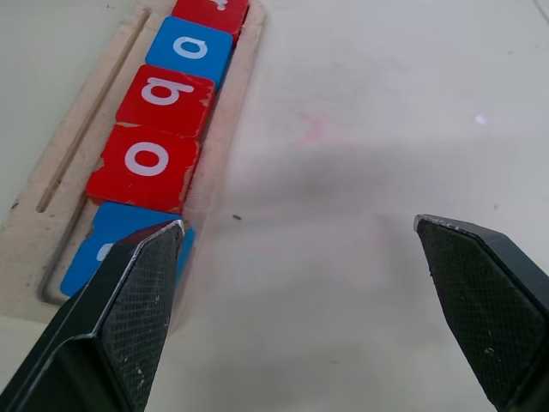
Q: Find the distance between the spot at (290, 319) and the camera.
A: 111 mm or so.
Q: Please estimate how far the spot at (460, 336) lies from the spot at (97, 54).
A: About 166 mm.
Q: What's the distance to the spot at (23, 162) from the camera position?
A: 119 mm or so.
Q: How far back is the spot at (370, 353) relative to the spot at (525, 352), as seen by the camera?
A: It's 46 mm deeper.
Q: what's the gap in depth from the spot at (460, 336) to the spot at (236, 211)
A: The spot at (236, 211) is farther by 42 mm.
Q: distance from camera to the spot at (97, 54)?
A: Roughly 143 mm.
